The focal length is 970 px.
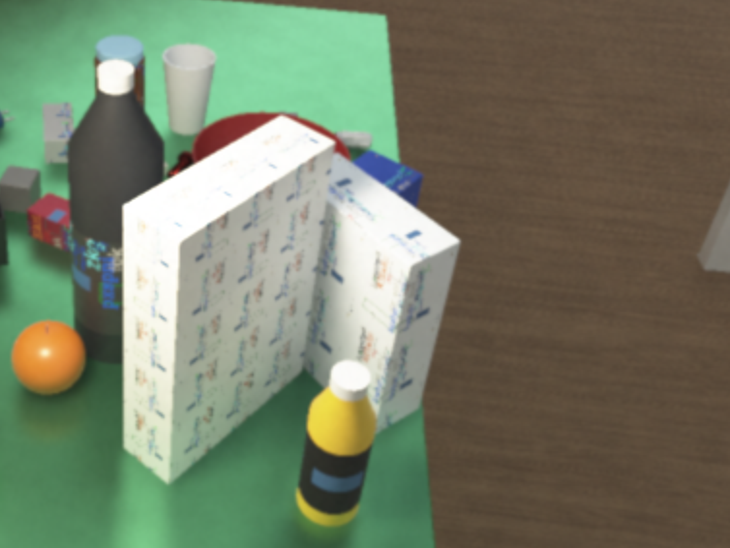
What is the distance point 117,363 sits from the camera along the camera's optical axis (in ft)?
3.144

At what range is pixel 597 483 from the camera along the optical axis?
6.678ft

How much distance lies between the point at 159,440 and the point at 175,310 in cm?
15.9

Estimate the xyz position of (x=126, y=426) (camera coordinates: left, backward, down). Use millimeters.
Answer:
(212, -864, 137)

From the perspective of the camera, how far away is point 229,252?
29.84 inches

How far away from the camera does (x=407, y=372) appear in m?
0.922

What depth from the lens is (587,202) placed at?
277.8cm

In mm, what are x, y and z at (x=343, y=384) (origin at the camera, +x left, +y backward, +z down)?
(19, -778, 85)

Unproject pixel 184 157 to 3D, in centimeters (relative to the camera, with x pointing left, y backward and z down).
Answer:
(23.0, -121.8, -14.7)

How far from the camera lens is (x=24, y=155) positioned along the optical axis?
3.935ft

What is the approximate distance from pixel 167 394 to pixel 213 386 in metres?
0.059

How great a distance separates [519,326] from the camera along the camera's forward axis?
2.348m

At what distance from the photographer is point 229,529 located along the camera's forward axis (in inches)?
33.19

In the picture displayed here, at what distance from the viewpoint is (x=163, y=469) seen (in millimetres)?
858
